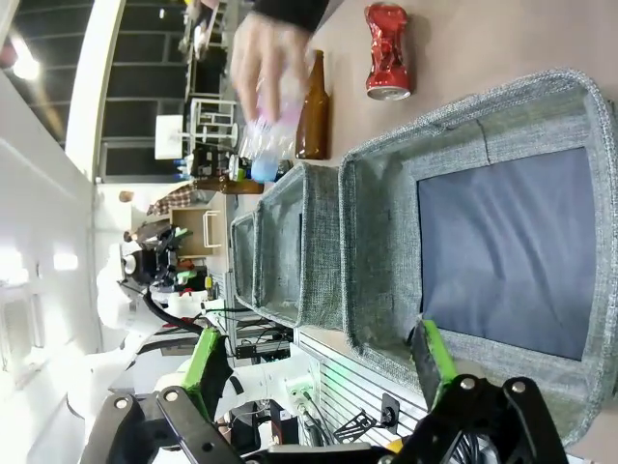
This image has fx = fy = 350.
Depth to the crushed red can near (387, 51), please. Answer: 14.1 inches, roughly.
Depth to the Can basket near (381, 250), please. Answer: 15.9 inches, roughly.
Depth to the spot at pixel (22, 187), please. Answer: 96.3 inches, roughly.
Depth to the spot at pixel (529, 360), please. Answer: 9.4 inches, roughly.
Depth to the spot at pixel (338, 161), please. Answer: 22.0 inches, roughly.
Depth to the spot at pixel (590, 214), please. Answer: 7.6 inches, roughly.
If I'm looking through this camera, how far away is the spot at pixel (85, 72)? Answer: Maybe 169.1 inches.
